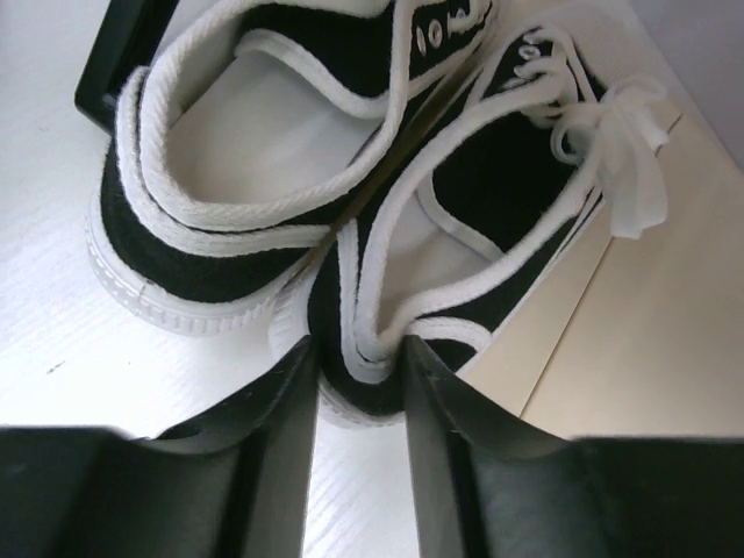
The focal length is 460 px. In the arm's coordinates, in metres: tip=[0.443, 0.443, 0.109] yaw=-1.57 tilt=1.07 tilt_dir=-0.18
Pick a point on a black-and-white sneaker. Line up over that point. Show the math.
Black-and-white sneaker: pixel (488, 221)
Where the gripper would land: (360, 344)
Gap right in the image ≈ 0.061 m
Gap up in the image ≈ 0.052 m
Image right, in the arm's axes = (cos(yaw), sin(yaw)) = (cos(-1.57), sin(-1.57)) = (0.001, -1.000)
Image up, in the arm's axes = (-sin(yaw), cos(yaw)) = (1.000, 0.001)
Move = gap right * image right + gap up * image up = 0.061 * (0.001, -1.000) + 0.052 * (1.000, 0.001) = (0.052, -0.061) m
New position = tip + move = (0.443, 0.443) + (0.052, -0.061) = (0.495, 0.382) m
Distance to move = sqrt(0.052^2 + (-0.061)^2) = 0.080 m
Already lined up (within 0.02 m)? 0.080 >= 0.02, so no
